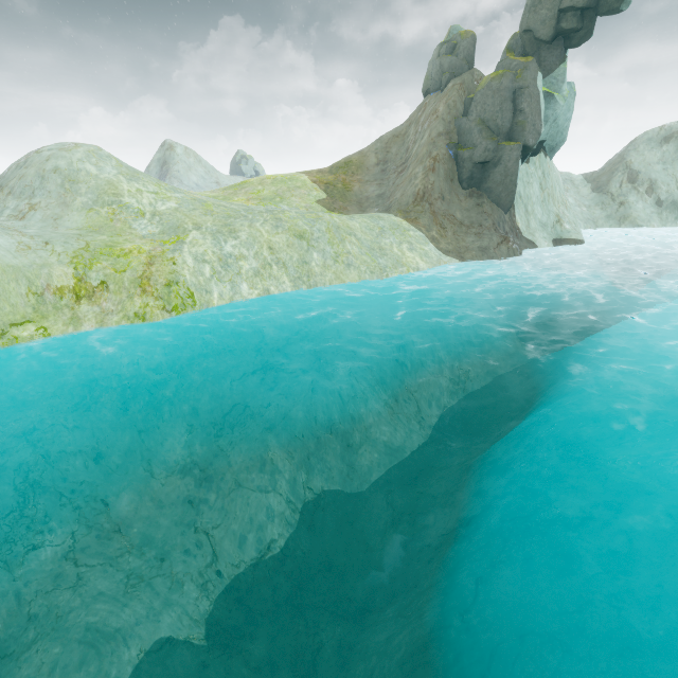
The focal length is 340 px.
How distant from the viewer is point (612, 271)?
40906mm

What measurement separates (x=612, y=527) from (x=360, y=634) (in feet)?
26.4

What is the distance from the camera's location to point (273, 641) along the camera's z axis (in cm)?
1080

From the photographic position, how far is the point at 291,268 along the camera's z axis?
63.1ft

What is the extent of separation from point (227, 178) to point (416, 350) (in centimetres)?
6350

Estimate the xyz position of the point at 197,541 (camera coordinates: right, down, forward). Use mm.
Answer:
(-4674, 6704, 11203)

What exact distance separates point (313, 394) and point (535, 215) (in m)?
29.8

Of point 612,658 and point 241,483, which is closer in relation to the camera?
point 612,658

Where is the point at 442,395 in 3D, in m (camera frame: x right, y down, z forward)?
(5.70, 3.13, 18.70)

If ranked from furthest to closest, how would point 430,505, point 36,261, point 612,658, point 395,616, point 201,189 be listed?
point 201,189 > point 36,261 > point 430,505 > point 395,616 > point 612,658

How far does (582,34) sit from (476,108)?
10.5 m

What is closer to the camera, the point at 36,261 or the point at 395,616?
the point at 395,616

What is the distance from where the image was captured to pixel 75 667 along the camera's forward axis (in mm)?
7879

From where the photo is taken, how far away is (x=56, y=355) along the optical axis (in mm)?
12789

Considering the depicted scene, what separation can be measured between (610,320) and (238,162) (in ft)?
231

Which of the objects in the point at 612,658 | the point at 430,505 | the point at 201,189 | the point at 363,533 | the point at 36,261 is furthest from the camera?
the point at 201,189

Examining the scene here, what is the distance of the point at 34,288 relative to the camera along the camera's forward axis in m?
13.6

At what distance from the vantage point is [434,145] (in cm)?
2922

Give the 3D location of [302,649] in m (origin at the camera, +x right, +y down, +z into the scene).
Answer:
(-1.12, 9.49, 10.35)

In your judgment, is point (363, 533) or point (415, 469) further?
point (415, 469)

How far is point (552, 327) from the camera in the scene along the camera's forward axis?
25656 millimetres

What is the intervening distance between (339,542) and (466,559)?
6.55 metres

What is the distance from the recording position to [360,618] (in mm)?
11039
